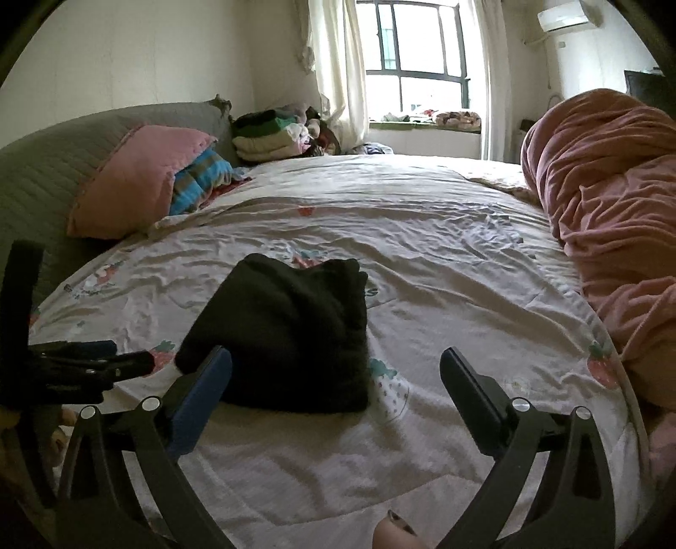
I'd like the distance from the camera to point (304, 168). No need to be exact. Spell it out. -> fifty-two inches
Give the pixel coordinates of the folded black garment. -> (292, 334)
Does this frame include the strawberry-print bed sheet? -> yes
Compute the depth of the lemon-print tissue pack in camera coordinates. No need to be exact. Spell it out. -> not in this picture
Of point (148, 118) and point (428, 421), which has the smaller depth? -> point (428, 421)
